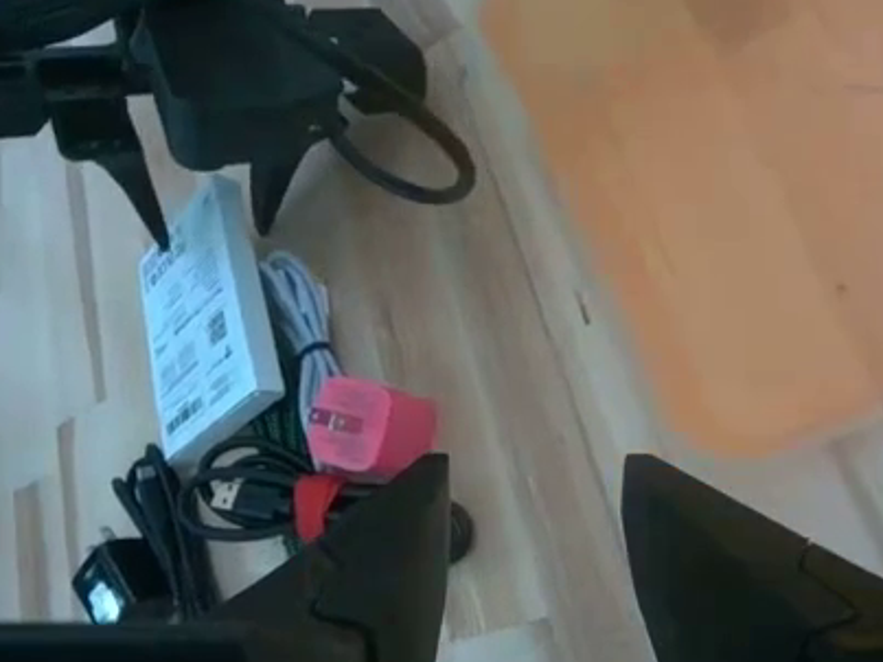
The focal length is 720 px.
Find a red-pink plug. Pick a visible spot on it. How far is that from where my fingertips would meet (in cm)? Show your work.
Where the fingertips would meet: at (542, 481), depth ≈ 10.9 cm
Red-pink plug: at (373, 421), depth ≈ 27.0 cm
Ahead = object depth - fingertip depth = 27.0 - 10.9 = 16.1 cm
Right of the fingertips ≈ -4.8 cm
Down from the fingertips ≈ 0.5 cm
Straight-line distance = √(ahead² + right² + down²) = √(16.1² + (-4.8)² + 0.5²) = 16.8 cm
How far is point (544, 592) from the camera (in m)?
0.268
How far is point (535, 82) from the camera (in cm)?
31.1
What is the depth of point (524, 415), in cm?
28.4
